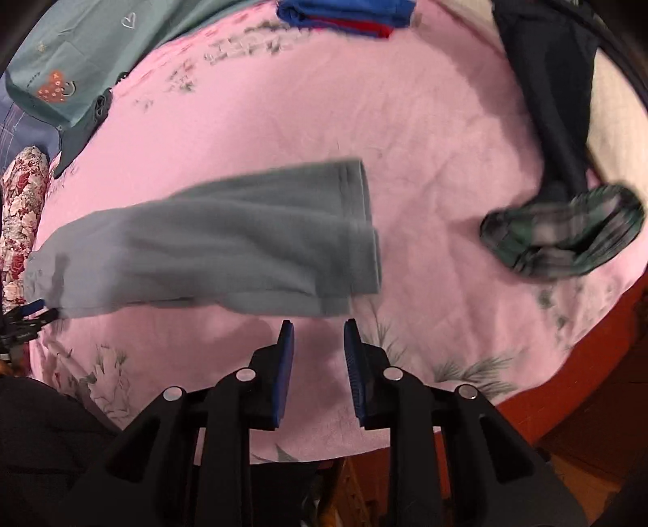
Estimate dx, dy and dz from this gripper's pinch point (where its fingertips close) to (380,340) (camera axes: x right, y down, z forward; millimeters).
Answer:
(34, 8, 12)

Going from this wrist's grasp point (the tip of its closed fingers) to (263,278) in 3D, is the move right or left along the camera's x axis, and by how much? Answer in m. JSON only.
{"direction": "left", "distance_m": 0.039}

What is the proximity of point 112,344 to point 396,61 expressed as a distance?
0.477 m

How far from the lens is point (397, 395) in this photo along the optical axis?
6.8cm

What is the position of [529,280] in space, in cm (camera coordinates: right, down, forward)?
(14.6, 1.0, 12.9)

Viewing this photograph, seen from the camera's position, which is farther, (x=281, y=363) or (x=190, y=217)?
(x=190, y=217)

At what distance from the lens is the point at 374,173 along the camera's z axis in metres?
0.178

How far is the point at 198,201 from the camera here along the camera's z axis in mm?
182

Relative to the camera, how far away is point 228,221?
17.1 cm

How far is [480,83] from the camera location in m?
0.213

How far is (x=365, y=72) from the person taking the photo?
23.2 centimetres

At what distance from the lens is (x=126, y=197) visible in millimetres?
246

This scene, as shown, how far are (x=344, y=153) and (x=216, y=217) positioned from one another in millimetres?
114

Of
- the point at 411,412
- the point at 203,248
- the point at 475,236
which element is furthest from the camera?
the point at 203,248

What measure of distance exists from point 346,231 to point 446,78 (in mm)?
265

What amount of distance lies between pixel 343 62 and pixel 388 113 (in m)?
0.130

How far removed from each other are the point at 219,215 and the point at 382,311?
0.437ft

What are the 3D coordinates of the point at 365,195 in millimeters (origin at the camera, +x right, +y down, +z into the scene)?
(32, -50, 172)

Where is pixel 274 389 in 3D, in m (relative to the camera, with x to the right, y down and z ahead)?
(-0.015, 0.041, 0.074)

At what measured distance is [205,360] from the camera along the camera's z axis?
154 mm

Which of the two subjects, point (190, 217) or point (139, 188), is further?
point (139, 188)

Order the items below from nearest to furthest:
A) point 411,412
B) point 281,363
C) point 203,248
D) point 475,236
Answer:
point 411,412, point 281,363, point 475,236, point 203,248

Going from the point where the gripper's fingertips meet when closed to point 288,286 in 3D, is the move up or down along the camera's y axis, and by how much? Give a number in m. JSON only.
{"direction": "up", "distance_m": 0.023}

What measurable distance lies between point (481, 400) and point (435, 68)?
0.367m

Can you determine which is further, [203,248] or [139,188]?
[139,188]

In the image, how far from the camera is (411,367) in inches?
5.27

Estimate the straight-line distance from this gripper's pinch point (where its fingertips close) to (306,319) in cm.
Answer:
2.5
